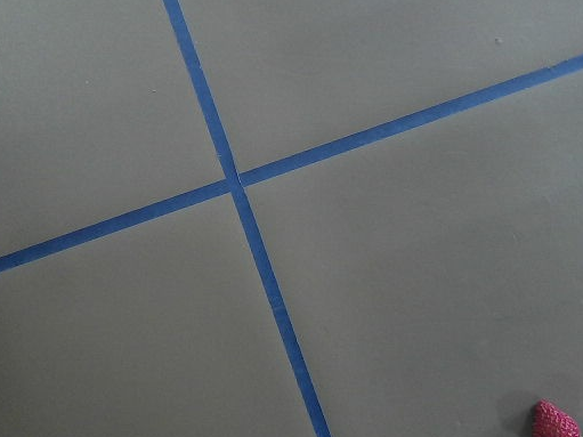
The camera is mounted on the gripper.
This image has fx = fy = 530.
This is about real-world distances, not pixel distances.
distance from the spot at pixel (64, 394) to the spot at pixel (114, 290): 8cm
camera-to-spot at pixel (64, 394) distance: 38cm
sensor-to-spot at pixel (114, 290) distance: 38cm
